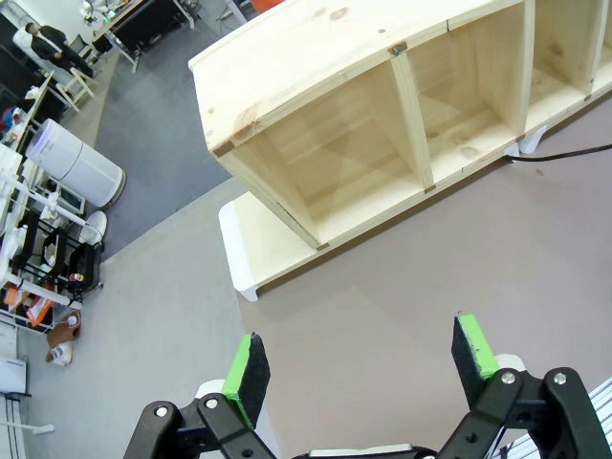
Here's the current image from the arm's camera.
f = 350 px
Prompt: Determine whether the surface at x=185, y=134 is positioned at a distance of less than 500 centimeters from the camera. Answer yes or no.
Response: Yes.

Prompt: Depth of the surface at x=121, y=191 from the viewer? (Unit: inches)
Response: 96.7 inches.

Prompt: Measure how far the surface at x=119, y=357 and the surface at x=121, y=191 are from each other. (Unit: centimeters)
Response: 129.8 centimeters.

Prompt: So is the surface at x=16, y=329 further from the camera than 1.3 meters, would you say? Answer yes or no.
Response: Yes.

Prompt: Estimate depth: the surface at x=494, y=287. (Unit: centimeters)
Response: 46.7 centimeters.

